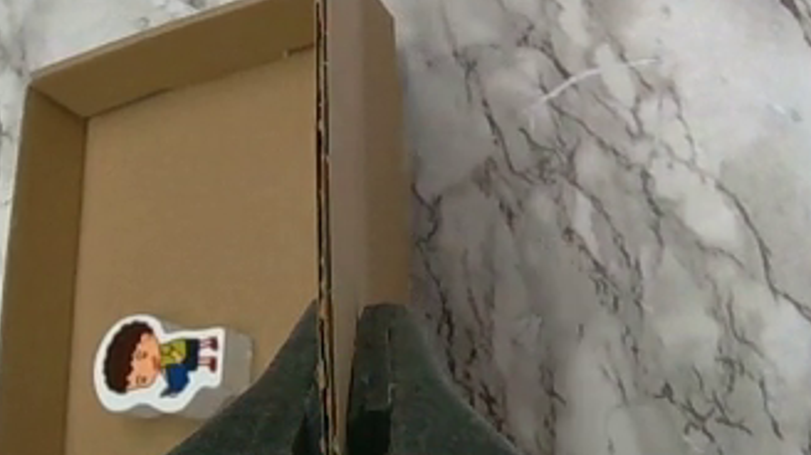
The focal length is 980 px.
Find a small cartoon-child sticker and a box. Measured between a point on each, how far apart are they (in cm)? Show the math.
Small cartoon-child sticker: pixel (154, 367), depth ~ 30.0 cm
Box: pixel (213, 164), depth ~ 33.2 cm
Offset in the image plane ~ 6.5 cm
Depth offset = 33.2 - 30.0 = 3.2 cm
Distance = sqrt(offset in the image plane**2 + depth offset**2) = sqrt(6.5**2 + 3.2**2) = 7.2 cm
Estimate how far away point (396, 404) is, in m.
0.100
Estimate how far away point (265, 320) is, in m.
0.306
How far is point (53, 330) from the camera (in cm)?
32.6
